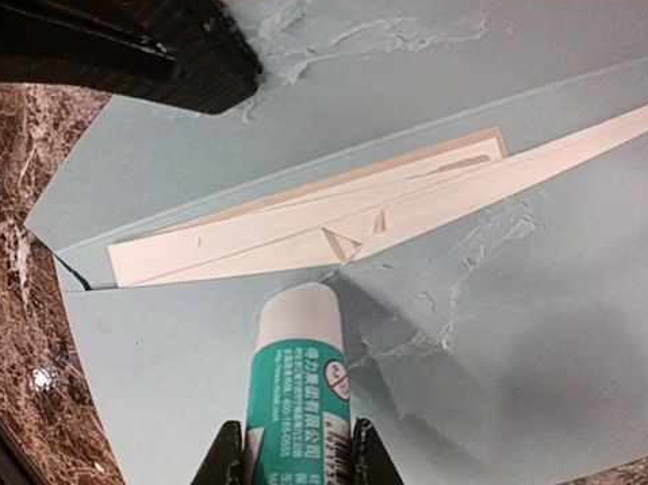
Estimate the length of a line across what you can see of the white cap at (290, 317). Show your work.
Actual size ~ 1.9 cm
Endpoints: (260, 317), (340, 317)
Apparent size = 340 - 260 = 80 px
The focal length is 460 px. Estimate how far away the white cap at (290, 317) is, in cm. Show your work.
Distance = focal length * actual size / apparent size = 460 * 1.9 / 80 = 10.9 cm
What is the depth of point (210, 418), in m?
0.14
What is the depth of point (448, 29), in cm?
8.8
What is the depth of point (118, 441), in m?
0.15
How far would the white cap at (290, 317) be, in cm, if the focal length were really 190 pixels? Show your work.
Distance = focal length * actual size / apparent size = 190 * 1.9 / 80 = 4.5 cm
